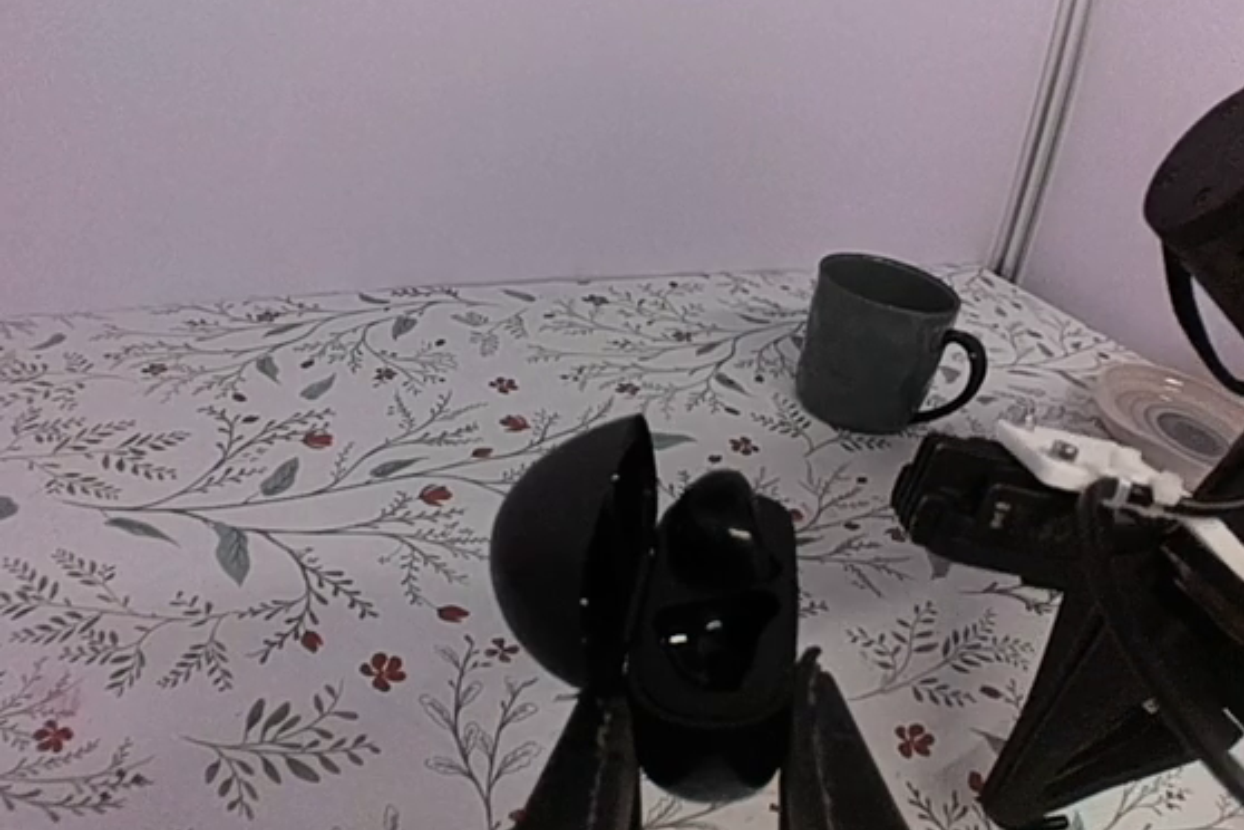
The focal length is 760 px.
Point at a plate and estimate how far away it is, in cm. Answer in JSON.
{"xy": [1182, 420], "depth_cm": 53.7}
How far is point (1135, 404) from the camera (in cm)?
54.5
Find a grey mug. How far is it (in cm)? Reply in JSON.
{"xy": [879, 317], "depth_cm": 41.8}
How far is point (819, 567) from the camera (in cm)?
33.8
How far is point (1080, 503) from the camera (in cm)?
15.3
